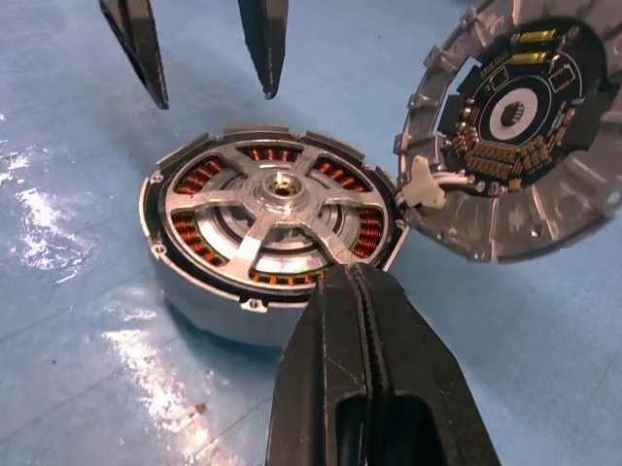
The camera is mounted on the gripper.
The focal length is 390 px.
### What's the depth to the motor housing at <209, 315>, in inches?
Its depth is about 4.7 inches.

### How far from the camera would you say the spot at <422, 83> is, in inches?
Estimated at 5.7 inches.

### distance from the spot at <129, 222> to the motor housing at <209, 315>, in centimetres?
About 7.1 centimetres.

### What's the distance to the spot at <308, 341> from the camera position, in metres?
It's about 0.072 metres away.

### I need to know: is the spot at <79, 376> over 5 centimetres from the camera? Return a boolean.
True

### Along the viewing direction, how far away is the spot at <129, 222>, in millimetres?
Roughly 164 millimetres from the viewpoint.

